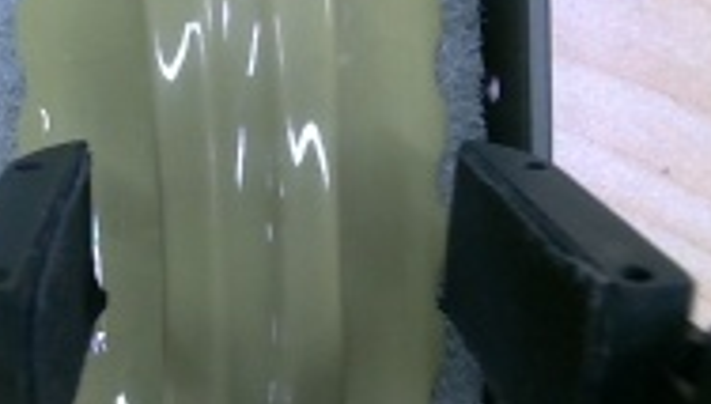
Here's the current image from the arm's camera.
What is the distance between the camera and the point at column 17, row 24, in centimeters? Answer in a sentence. The camera sees the point at column 17, row 24 at a depth of 11.3 cm.
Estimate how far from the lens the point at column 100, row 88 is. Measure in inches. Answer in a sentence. The camera is separated from the point at column 100, row 88 by 3.6 in.
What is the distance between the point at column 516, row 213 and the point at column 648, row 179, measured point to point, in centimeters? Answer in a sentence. The point at column 516, row 213 and the point at column 648, row 179 sit about 9.0 cm from each other.
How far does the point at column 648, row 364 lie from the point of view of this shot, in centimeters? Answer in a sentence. In this image, the depth of the point at column 648, row 364 is roughly 7.7 cm.
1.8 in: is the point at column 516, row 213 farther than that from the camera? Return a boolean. True
